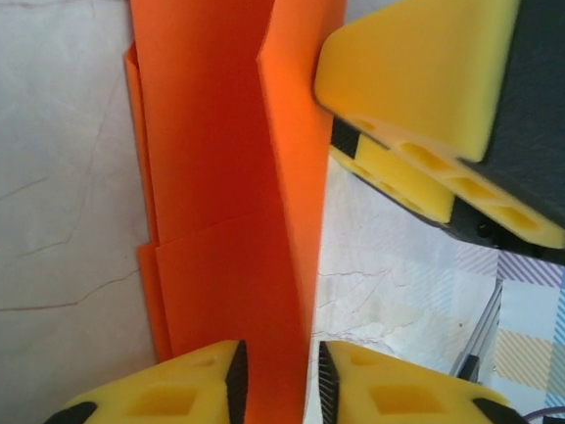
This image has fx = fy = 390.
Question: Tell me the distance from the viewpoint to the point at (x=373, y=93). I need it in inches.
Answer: around 2.9 inches

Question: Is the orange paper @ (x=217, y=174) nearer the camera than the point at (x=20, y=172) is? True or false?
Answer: false

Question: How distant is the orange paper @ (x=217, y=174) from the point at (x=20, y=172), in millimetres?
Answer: around 41 millimetres

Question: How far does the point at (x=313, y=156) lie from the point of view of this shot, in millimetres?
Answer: around 90 millimetres

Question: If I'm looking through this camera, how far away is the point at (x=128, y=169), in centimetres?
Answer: around 7.7 centimetres

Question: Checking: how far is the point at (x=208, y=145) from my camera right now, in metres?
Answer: around 0.089 metres

